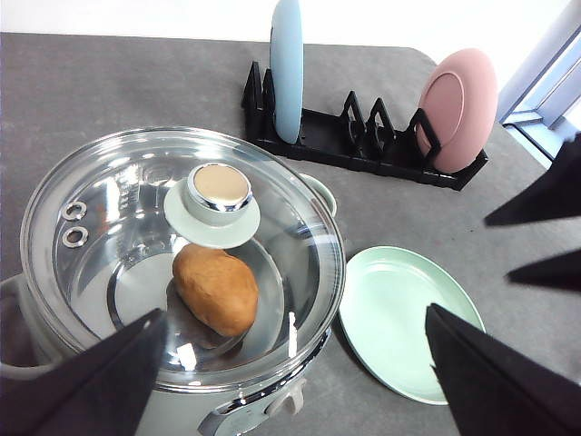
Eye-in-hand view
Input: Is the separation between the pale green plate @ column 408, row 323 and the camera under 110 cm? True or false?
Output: true
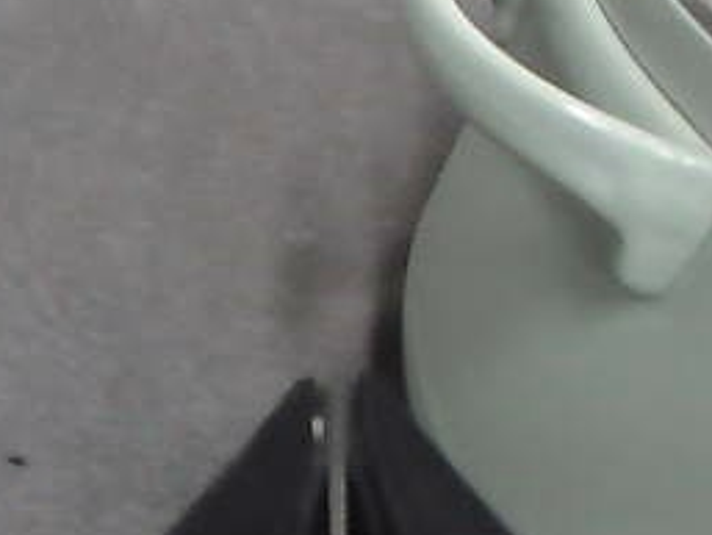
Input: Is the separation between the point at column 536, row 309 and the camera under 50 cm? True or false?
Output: true
